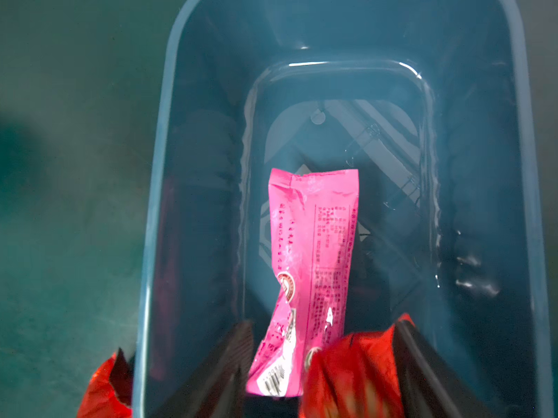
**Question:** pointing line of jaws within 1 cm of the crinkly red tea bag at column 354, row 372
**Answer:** No.

